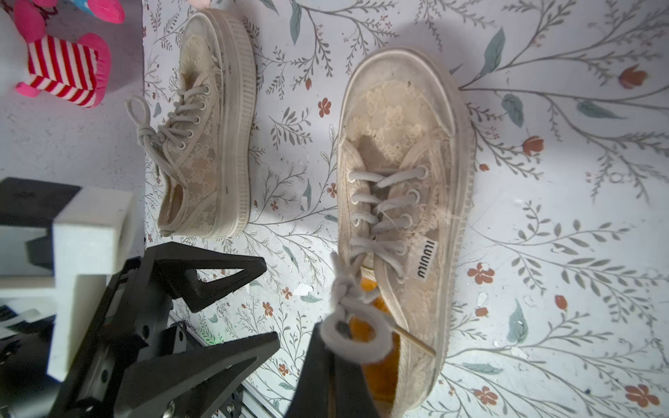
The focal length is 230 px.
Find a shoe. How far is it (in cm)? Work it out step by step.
Location: (405, 154)
Endpoints: (339, 227), (461, 238)
Span in the image = sqrt((461 - 339)^2 + (238 - 227)^2) = 122 px
Physical span: about 8.7 cm
Distance from the camera = focal length * physical span / span in the image = 230 * 8.7 / 122 = 16.4 cm
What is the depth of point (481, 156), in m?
0.176
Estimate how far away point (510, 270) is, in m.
0.175
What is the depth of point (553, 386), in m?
0.169
